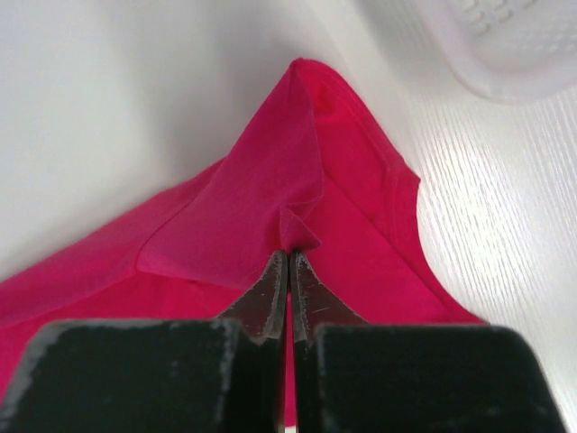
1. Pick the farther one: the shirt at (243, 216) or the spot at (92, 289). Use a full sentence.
Between the shirt at (243, 216) and the spot at (92, 289), the object deeper in the scene is the spot at (92, 289).
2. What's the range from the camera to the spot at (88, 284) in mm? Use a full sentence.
The spot at (88, 284) lies at roughly 357 mm from the camera.
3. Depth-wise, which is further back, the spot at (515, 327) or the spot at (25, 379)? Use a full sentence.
Checking the spot at (515, 327) against the spot at (25, 379), the farther from the camera turns out to be the spot at (515, 327).
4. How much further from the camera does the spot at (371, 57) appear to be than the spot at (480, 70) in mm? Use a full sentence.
Relative to the camera, the spot at (371, 57) is deeper than the spot at (480, 70) by 106 mm.
